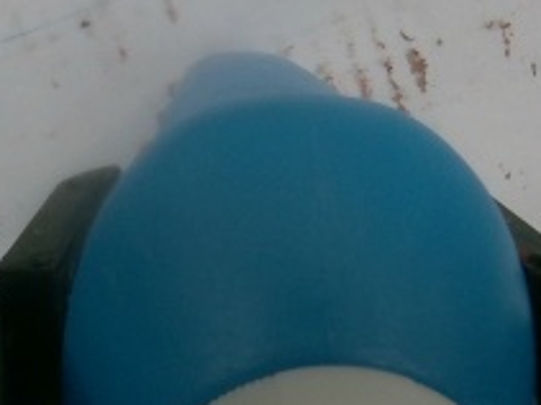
In this photo, of the point at 324,34 and the blue bottle at 298,249, the one closer to the camera is the blue bottle at 298,249.
In this photo, of the point at 537,196 and the point at 98,337, the one closer to the camera is the point at 98,337.
In this photo, of the point at 273,290 and the point at 452,93, the one closer to the camera is the point at 273,290.
The segment joining the blue bottle at 298,249 and the point at 452,93 has a length of 7.6 in.
